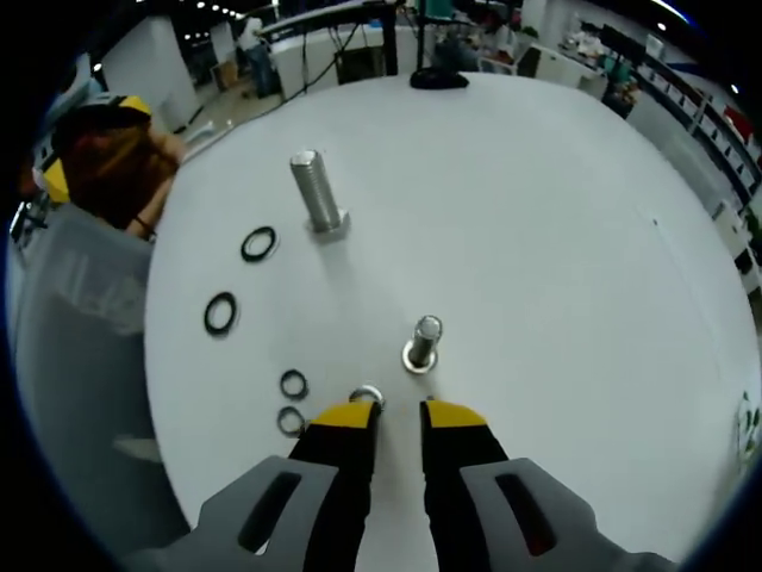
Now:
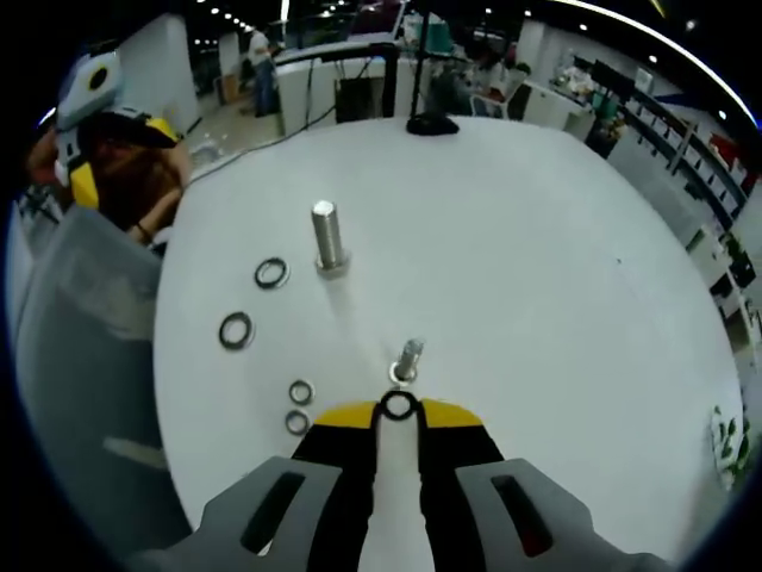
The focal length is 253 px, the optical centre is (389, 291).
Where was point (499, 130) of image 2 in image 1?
[511, 85]
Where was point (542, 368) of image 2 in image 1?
[583, 346]
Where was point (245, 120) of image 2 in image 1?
[248, 103]
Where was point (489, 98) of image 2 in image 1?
[498, 60]
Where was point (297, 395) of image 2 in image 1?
[289, 387]
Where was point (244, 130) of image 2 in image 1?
[248, 112]
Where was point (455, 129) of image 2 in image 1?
[464, 83]
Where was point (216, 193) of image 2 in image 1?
[206, 169]
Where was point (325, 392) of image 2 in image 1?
[322, 381]
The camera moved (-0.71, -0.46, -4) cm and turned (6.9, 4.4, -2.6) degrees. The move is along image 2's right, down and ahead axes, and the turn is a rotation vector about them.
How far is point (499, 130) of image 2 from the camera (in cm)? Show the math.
Same point in image 1: (511, 85)
Lens distortion: too large to triangulate
Depth ≈ 48.3 cm
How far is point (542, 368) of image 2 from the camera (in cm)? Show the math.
Same point in image 1: (583, 346)
Lens distortion: too large to triangulate
Depth ≈ 18.2 cm
